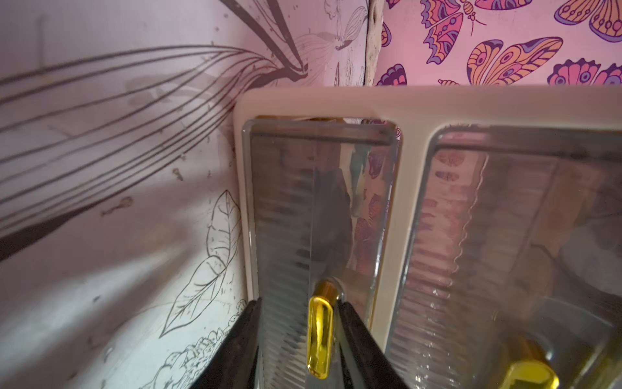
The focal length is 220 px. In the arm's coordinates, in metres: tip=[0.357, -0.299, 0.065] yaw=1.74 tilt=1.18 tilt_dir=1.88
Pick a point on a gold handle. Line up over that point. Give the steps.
Gold handle: at (319, 336)
Going straight down, the gripper lands at: (206, 280)
Offset right in the image: about 0.008 m
Offset up in the image: about -0.019 m
Image right, in the arm's axes = (cos(yaw), sin(yaw)) = (cos(1.74), sin(1.74)) = (-0.168, 0.986)
Image up, in the arm's axes = (-sin(yaw), cos(yaw)) = (-0.986, -0.168)
Move = offset right * image right + offset up * image up = 0.008 * (-0.168, 0.986) + (-0.019) * (-0.986, -0.168) = (0.017, 0.011) m
New position = tip + move = (0.357, -0.299) + (0.017, 0.011) = (0.374, -0.288) m
Distance to move = sqrt(0.017^2 + 0.011^2) = 0.02025 m
Lined up before moving (within 0.02 m)? 0.02025 >= 0.02, so no
